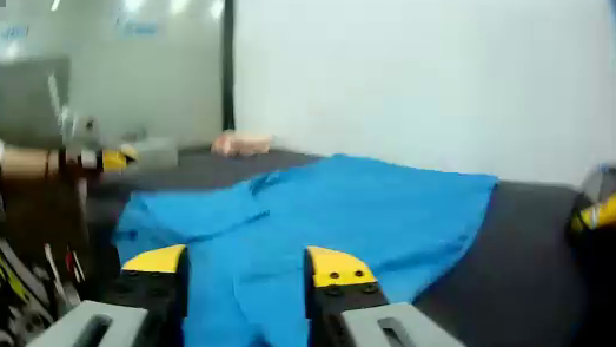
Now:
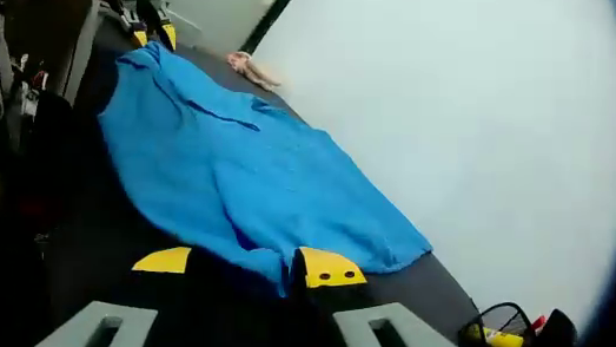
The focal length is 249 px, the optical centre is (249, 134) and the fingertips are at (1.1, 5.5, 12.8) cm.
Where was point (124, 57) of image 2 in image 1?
[117, 229]
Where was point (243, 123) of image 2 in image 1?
[250, 219]
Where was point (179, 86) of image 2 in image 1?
[176, 228]
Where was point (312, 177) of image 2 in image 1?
[341, 213]
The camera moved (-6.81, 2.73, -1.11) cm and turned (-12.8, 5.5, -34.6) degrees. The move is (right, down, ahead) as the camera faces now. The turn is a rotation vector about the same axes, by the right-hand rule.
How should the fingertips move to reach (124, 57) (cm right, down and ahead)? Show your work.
Same point in image 1: (117, 229)
Lens distortion: too large to triangulate
Estimated depth ≈ 26.9 cm
Right of the camera ≈ -15.5 cm
Down from the camera ≈ -9.5 cm
From the fingertips = (right, down, depth) − fingertips = (-15.5, -9.5, 26.9) − (1.1, 5.5, 12.8) = (-16.6, -15.0, 14.1) cm
Between the fingers? no
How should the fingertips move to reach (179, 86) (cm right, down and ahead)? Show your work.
Same point in image 1: (176, 228)
Lens distortion: too large to triangulate
Estimated depth ≈ 31.7 cm
Right of the camera ≈ -9.3 cm
Down from the camera ≈ -6.3 cm
From the fingertips = (right, down, depth) − fingertips = (-9.3, -6.3, 31.7) − (1.1, 5.5, 12.8) = (-10.4, -11.8, 18.9) cm
Between the fingers? no
